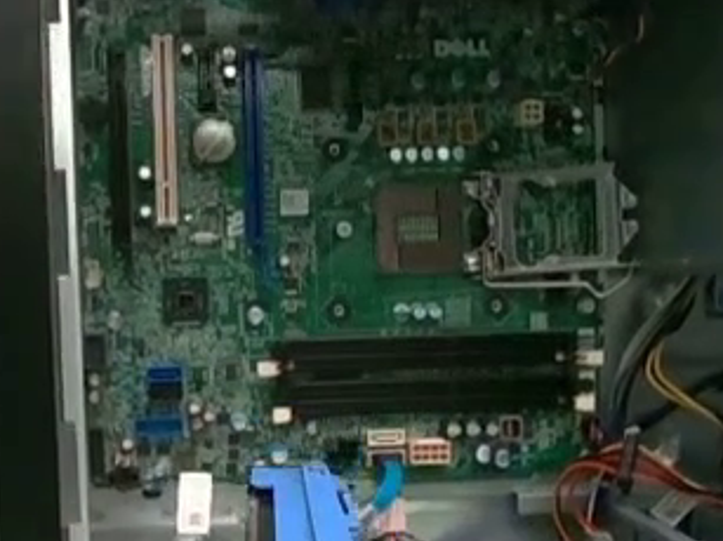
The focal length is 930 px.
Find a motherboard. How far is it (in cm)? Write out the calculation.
Position in the image: (354, 222)
Opposite edges: (345, 3), (356, 469)
Size in pixels = √((356 − 345)² + (469 − 3)²) = 466 px
Actual size ≈ 21.6 cm
Depth = focal length × actual size ÷ size in pixels = 930 × 21.6 ÷ 466 = 43.1 cm
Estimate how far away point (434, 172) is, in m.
0.435
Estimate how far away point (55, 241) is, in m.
0.280
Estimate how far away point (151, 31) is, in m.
0.427
